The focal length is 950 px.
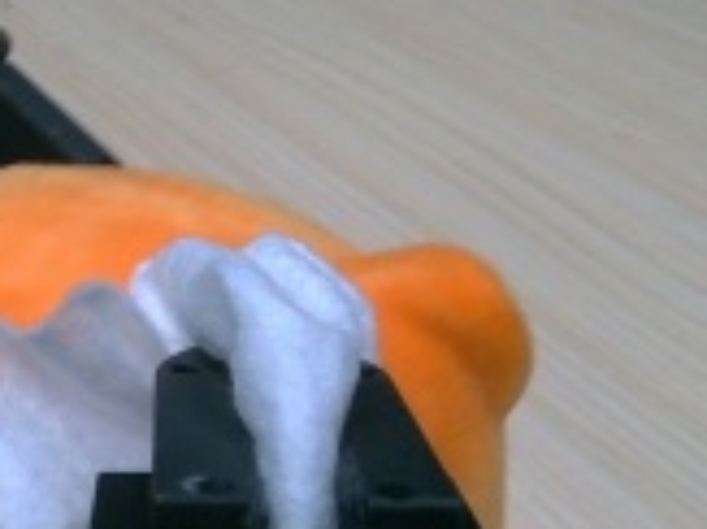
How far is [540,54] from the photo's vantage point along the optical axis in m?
0.43

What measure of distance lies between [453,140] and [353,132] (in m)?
0.04

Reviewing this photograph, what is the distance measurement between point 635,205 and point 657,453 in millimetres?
112

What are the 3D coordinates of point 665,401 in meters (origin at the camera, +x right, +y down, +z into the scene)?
(0.084, 0.039, 0.279)

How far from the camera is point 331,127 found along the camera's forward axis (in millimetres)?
364

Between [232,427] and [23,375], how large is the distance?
0.102 ft

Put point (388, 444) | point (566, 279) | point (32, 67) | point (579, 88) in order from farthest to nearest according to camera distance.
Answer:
1. point (579, 88)
2. point (32, 67)
3. point (566, 279)
4. point (388, 444)

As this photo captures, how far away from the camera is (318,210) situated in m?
0.32

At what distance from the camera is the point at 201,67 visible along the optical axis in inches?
15.26

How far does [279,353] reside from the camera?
0.296 feet

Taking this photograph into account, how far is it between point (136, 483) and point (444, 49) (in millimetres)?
355

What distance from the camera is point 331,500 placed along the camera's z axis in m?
0.08

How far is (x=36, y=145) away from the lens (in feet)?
0.57

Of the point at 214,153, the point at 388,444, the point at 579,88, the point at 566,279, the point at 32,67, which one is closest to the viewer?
the point at 388,444

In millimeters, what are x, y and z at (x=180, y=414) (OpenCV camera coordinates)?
(-16, 14, 85)

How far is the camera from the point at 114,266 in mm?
123

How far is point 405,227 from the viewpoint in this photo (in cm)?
32.3

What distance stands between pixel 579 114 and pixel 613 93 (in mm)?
25

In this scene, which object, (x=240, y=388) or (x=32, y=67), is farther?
(x=32, y=67)

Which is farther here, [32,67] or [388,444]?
[32,67]

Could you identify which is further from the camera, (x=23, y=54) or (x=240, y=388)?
(x=23, y=54)

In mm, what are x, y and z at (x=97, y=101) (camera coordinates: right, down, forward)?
(-99, -63, 359)
